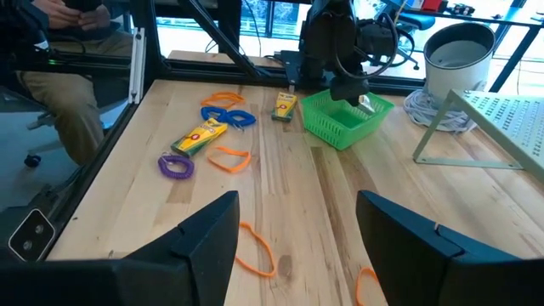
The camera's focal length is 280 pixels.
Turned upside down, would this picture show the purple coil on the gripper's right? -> Yes.
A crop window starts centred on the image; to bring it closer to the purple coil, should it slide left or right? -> Left.
